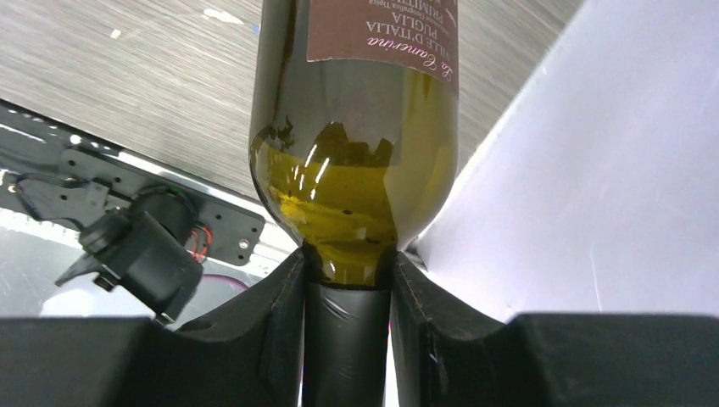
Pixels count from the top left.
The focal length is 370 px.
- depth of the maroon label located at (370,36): 10 centimetres
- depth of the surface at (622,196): 28 centimetres
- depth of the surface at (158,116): 34 centimetres
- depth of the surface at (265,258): 43 centimetres
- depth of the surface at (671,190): 25 centimetres
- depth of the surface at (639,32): 31 centimetres
